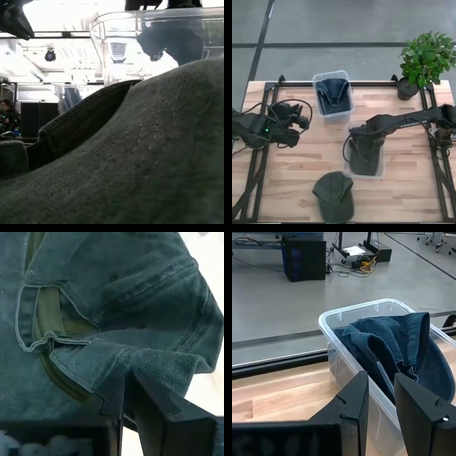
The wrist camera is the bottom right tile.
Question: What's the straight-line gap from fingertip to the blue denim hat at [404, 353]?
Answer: 25.4 cm in a straight line.

